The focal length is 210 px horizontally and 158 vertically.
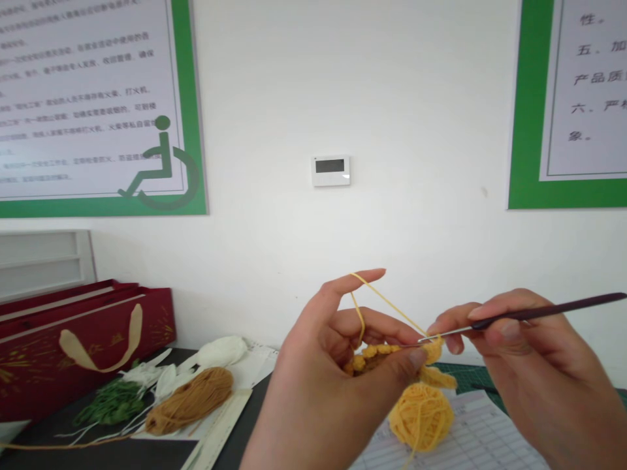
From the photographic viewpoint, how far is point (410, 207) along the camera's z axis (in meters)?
0.42

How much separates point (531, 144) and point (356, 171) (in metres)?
0.33

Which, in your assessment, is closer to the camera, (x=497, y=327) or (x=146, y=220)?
(x=497, y=327)

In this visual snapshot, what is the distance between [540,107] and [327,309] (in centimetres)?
57.8

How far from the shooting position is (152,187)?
0.58m

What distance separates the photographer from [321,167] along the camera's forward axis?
45.5cm

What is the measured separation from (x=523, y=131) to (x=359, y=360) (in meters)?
0.55

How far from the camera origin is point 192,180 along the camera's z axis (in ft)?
1.79

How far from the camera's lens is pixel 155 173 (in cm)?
57.5

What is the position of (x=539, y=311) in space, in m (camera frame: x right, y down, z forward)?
(0.153, 0.069, 0.122)

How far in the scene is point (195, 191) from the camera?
55.3 cm

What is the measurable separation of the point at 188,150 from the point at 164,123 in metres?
0.10

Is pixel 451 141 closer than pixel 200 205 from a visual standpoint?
Yes

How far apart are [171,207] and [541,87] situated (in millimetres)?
853

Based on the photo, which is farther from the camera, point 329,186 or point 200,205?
point 200,205

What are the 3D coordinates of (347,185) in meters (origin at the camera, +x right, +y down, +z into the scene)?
(0.081, -0.148, 0.453)

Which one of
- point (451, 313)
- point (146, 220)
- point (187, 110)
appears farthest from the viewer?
point (146, 220)

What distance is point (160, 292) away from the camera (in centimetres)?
64.1

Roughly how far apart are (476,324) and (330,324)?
0.329ft

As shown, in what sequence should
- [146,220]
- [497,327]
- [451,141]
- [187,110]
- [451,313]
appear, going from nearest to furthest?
1. [497,327]
2. [451,313]
3. [451,141]
4. [187,110]
5. [146,220]

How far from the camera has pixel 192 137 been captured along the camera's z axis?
530 mm

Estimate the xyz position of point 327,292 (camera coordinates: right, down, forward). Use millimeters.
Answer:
(11, 53, 145)

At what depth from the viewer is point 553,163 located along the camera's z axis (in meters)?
0.33
